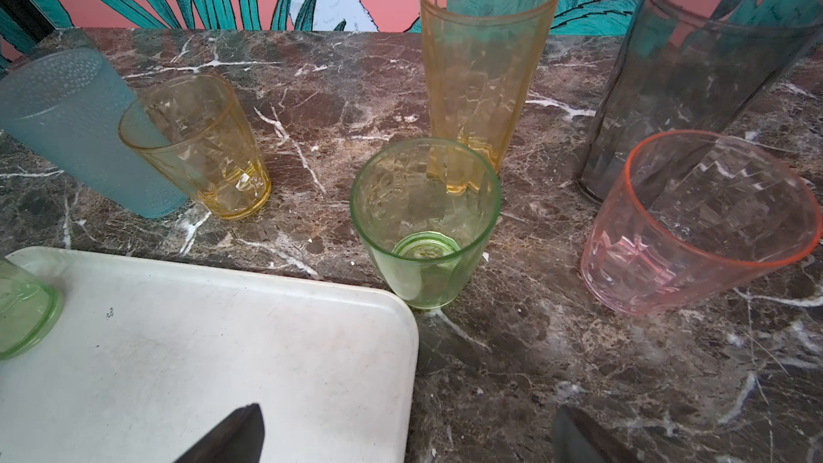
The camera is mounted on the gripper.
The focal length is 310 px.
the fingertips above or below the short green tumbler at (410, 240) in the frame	below
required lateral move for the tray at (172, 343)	left
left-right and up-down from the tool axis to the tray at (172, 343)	left by 6.8 inches, then down by 3.1 inches
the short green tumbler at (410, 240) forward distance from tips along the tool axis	6.7 inches
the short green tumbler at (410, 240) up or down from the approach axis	down
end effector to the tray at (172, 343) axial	4.7 inches
